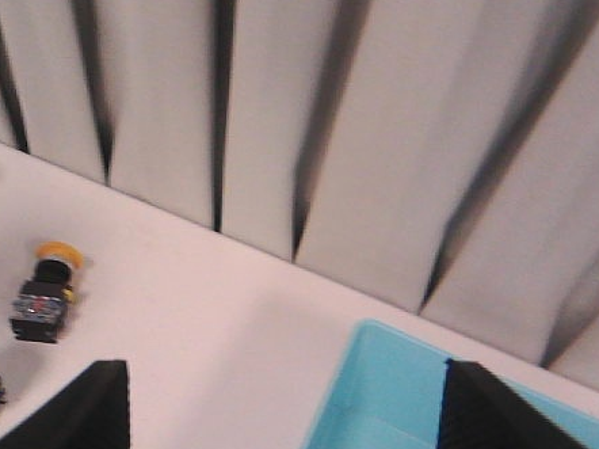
Seen from the camera, the point at 302,316 lies at a depth of fifty-nine centimetres.
Seen from the camera, the point at 107,94 lies at a depth of sixty centimetres.
Seen from the camera, the point at 308,282 lies at a depth of sixty-two centimetres.
